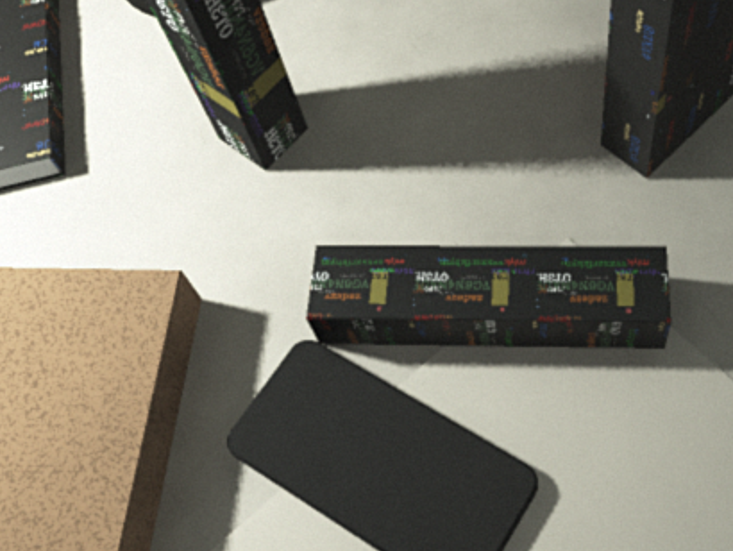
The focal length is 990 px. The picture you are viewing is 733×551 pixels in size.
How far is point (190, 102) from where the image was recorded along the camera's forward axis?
67.5cm

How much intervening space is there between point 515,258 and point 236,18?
19.9cm

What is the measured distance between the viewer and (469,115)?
2.076 feet

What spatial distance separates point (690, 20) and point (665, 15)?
2.6 centimetres

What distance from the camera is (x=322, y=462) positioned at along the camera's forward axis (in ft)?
1.75

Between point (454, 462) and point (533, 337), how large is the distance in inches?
3.17

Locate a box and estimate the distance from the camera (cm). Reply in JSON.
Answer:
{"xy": [45, 428], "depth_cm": 53.9}

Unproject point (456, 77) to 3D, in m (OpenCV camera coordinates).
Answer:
(0.060, -0.131, 0.648)

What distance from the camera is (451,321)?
1.738 ft

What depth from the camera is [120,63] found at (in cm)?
70.1

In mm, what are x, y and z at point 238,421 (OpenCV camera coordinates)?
(-69, 80, 555)

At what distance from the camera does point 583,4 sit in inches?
25.95

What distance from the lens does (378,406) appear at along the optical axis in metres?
0.54

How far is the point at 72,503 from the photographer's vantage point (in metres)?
0.52
